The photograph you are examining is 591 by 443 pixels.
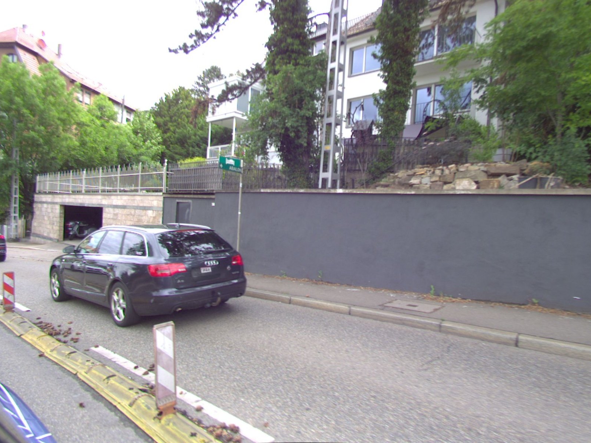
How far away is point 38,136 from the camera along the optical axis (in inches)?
991

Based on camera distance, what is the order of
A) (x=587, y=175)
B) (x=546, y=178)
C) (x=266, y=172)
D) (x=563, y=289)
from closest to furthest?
(x=563, y=289), (x=546, y=178), (x=587, y=175), (x=266, y=172)

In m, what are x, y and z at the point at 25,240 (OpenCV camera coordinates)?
(-18.77, 1.32, 26.23)

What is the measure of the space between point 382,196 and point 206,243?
11.1 ft

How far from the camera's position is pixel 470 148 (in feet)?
23.8

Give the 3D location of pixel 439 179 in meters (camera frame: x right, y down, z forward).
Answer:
(2.80, -0.80, 7.09)

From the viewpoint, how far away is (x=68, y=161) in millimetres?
29551

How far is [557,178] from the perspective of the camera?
18.0ft

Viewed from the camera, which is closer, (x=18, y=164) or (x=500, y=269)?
(x=500, y=269)

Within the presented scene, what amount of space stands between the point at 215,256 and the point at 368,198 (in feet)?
11.5

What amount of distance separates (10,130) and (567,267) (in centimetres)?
3130

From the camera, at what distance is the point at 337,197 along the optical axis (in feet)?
25.5

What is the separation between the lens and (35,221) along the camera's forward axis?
25.8 metres

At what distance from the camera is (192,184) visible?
13627 millimetres

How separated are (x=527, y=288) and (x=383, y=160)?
249 inches

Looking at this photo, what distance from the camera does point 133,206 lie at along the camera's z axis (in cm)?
1619

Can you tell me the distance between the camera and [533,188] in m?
5.33

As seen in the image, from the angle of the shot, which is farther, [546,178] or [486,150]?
[486,150]

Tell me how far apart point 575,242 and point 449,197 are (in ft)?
6.11

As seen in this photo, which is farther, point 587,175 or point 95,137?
point 95,137

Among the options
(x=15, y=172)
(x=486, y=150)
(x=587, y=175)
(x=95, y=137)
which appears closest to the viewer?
(x=587, y=175)

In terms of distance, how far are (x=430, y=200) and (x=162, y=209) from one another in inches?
440

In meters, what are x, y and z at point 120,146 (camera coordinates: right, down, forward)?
(-15.32, -6.45, 32.75)
